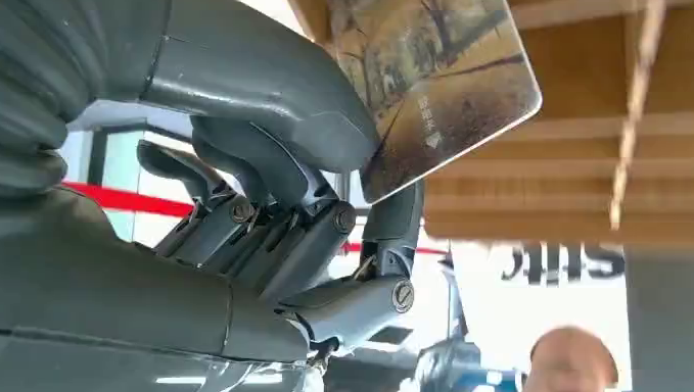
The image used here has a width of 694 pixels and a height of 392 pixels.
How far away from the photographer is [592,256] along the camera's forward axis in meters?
0.76

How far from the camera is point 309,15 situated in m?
0.14

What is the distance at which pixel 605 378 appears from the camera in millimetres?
725

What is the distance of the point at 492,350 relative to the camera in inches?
34.84

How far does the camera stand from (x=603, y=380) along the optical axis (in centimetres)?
72.2

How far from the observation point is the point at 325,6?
145mm

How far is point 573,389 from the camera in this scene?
71.3 cm

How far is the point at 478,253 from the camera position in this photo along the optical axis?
0.91 m
